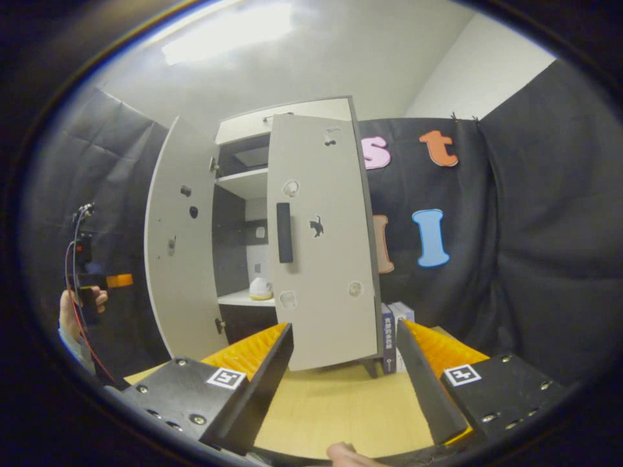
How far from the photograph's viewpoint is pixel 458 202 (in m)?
0.85

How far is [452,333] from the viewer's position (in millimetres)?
813

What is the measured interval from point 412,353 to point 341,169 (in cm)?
52.7

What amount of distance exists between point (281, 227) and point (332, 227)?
13.0 cm

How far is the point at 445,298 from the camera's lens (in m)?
0.83

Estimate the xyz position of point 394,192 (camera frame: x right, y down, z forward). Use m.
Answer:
(0.410, -0.234, 0.957)

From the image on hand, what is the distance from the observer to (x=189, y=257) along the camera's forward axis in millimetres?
486

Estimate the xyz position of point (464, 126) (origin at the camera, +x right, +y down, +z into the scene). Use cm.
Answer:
(90.0, -77.7, 85.4)

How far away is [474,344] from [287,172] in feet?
4.51

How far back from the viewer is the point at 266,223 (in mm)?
877

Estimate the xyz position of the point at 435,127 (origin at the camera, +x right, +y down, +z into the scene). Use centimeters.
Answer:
(70.5, -73.9, 92.7)

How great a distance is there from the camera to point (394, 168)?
38.45 inches

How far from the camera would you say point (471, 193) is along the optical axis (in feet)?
2.70

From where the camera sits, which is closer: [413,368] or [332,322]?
[413,368]

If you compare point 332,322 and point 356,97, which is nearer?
point 332,322

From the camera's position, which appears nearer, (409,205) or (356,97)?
(409,205)

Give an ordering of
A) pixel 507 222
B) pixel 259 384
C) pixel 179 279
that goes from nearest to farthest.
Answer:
pixel 259 384, pixel 179 279, pixel 507 222

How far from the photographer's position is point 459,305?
82.0cm

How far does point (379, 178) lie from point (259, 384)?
107.0 cm

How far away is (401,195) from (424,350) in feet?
3.23

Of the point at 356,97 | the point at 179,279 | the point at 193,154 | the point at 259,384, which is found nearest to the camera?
the point at 259,384

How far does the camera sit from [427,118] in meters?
0.95

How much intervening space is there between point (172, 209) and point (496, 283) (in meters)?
1.42
